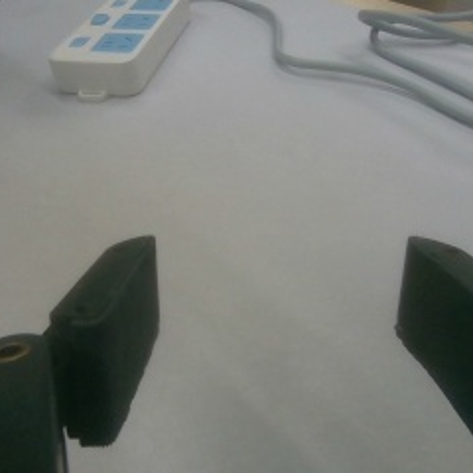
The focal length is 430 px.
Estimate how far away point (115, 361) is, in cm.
7.3
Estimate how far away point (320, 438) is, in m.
0.166
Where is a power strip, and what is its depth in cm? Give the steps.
Location: (105, 62)
Edge pixels: (56, 50), (168, 50)
Apparent size = 168 − 56 = 112 px
Physical size ≈ 8.8 cm
Distance from the camera = focal length × physical size / apparent size = 430 × 8.8 / 112 = 33.8 cm
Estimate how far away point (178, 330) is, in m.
0.198
